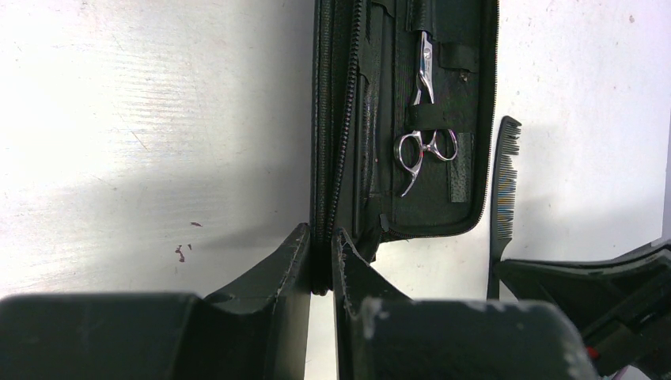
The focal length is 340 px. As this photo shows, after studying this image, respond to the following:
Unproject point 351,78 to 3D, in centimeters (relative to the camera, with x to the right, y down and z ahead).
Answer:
(0.8, -5.3, 15.8)

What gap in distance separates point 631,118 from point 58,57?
2.044 ft

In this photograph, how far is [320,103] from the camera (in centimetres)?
15.0

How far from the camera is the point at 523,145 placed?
0.328m

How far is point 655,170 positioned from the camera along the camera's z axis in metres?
0.542

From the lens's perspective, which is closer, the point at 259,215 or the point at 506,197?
the point at 259,215

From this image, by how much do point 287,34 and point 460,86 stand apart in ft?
0.445

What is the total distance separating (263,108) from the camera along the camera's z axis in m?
0.188

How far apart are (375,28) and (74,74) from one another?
0.501 feet

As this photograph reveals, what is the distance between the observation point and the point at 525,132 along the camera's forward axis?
0.330 metres

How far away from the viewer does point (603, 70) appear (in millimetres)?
411

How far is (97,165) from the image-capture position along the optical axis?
0.149 metres

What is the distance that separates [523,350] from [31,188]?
6.97 inches

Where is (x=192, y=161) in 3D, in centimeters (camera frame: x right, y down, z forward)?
(-7.0, -1.7, 17.0)

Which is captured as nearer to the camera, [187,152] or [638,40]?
[187,152]

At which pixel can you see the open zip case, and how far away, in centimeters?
(396, 78), 21.7 centimeters

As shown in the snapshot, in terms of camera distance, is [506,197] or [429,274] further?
[506,197]

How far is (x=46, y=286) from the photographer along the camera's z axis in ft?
0.467
